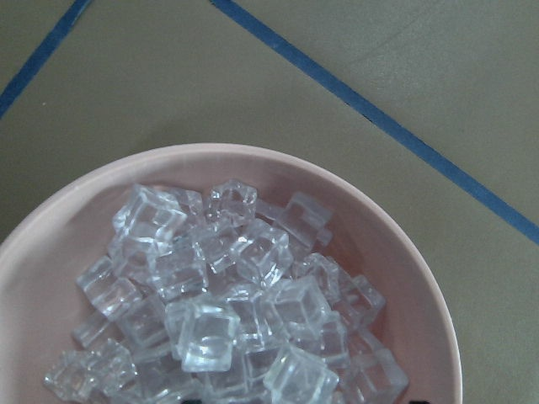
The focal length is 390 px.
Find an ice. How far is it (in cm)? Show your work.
Pixel: (111, 294)
Endpoints: (90, 267), (126, 310)
Size in the image = sqrt((126 - 90)**2 + (310 - 267)**2) = 56 px
Physical size ~ 3.0 cm
Distance from the camera = focal length * physical size / size in the image = 390 * 3.0 / 56 = 20.9 cm
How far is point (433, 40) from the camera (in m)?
0.265
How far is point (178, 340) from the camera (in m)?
0.170
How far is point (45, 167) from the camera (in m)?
0.246
